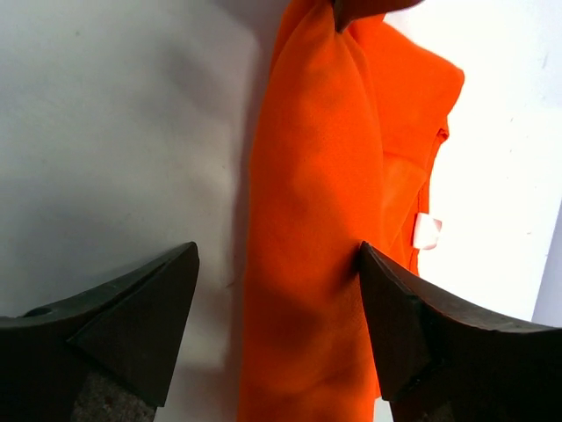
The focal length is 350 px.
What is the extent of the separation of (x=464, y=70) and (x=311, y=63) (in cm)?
19.7

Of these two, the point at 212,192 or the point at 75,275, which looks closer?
the point at 75,275

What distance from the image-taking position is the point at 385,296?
10.9 cm

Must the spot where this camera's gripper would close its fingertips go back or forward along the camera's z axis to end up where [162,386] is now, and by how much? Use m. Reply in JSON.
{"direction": "back", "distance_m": 0.037}

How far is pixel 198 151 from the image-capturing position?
0.139m

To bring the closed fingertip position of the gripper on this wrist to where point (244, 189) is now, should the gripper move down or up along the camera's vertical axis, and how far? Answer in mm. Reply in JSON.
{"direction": "up", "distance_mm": 27}

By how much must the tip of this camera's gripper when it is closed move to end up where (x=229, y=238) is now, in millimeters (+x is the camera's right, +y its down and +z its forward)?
(-21, -5, 5)

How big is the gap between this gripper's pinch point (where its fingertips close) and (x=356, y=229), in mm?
36

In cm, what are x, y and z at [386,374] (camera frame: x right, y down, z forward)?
(3.1, 5.2, 10.7)

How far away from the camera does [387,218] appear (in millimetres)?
213

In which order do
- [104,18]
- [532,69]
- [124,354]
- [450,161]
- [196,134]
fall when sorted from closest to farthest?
[124,354] → [104,18] → [196,134] → [450,161] → [532,69]

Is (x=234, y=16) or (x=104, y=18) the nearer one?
(x=104, y=18)

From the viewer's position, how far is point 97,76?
0.113 metres

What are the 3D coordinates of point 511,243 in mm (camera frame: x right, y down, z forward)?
(264, 41, 405)

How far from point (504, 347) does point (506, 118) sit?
368mm

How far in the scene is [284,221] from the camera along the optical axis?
0.460ft

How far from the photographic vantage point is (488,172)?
1.091 feet

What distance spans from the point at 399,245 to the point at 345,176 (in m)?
0.106

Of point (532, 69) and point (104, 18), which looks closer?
point (104, 18)

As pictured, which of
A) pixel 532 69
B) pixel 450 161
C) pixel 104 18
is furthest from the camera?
pixel 532 69

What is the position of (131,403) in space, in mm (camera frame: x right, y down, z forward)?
(-42, 52, 91)

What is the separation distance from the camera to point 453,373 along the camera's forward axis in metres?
0.064

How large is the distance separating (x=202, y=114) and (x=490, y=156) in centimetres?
30.0

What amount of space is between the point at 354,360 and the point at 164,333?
84 mm

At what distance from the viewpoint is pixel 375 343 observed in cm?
12.1

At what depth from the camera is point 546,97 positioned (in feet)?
1.389

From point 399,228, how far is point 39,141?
192mm
